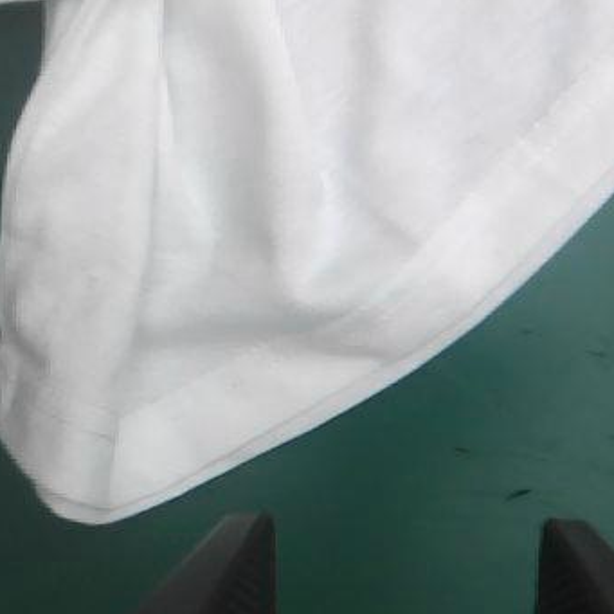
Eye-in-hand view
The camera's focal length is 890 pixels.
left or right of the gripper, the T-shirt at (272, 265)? Left
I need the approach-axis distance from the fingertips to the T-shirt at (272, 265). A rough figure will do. 4 in
